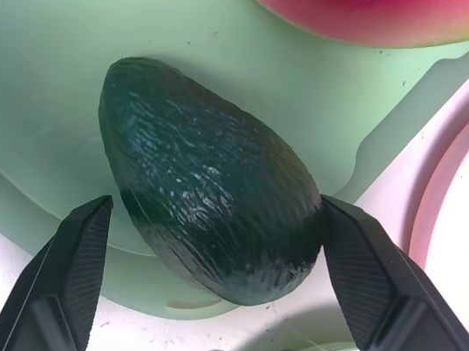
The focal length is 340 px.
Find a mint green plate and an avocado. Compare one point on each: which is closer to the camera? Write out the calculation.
Mint green plate: at (12, 53), depth: about 12.0 cm
Avocado: at (223, 201), depth: about 9.6 cm
Depths: 9.6 < 12.0
Answer: avocado
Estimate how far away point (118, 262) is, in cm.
14.4
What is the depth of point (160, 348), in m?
0.146
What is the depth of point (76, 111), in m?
0.130
